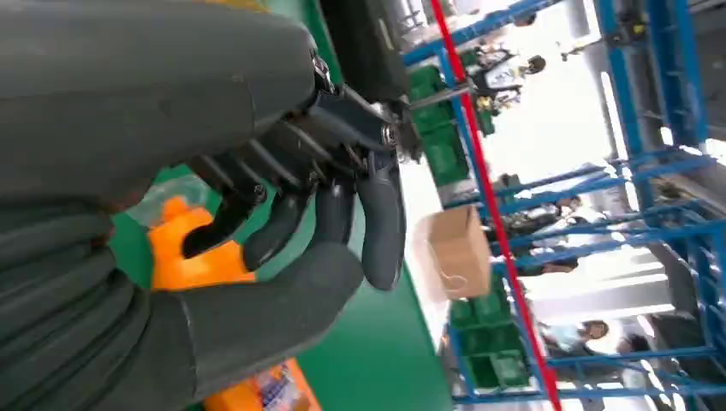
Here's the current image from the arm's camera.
**Question:** What is the true 3D distance from the spot at column 205, row 276 to the spot at column 183, row 187?
**Answer:** 9.1 cm

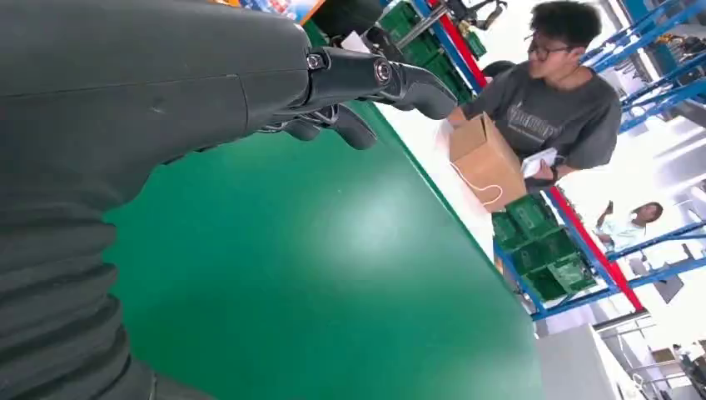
**Question:** What is the true 3D distance from the spot at column 324, row 40 to the spot at column 375, row 35?
**Answer:** 23.5 cm

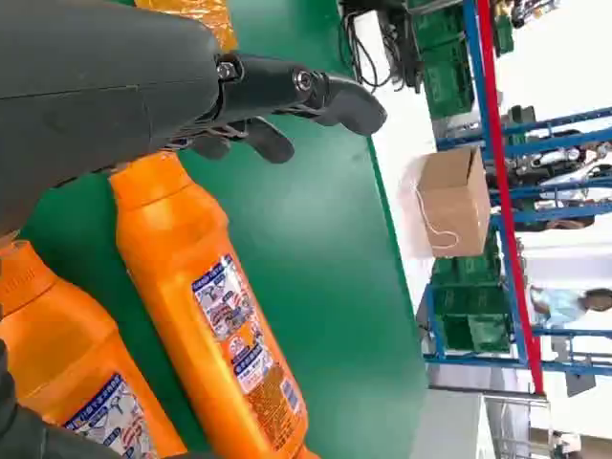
**Question:** What is the true 3D distance from the spot at column 164, row 238 to the spot at column 113, row 232?
**Answer:** 5.3 cm

